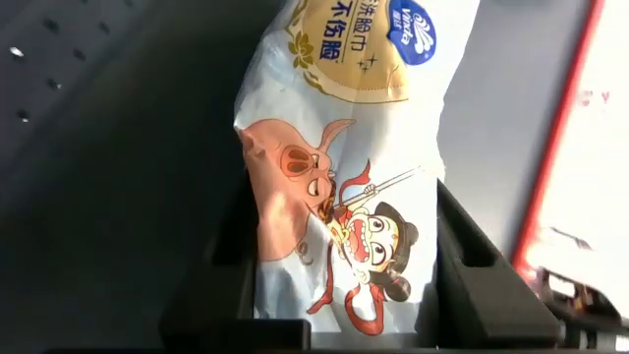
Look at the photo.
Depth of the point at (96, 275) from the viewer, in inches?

The depth is 7.2 inches.

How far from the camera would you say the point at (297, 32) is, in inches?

That's 4.0 inches.

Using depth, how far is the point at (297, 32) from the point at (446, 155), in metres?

About 0.124 metres apart.

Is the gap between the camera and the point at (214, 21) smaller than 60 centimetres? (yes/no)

yes

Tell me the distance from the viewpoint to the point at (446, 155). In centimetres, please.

Roughly 18.8 centimetres from the viewpoint.

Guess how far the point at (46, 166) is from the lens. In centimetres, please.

19.7 centimetres, roughly.

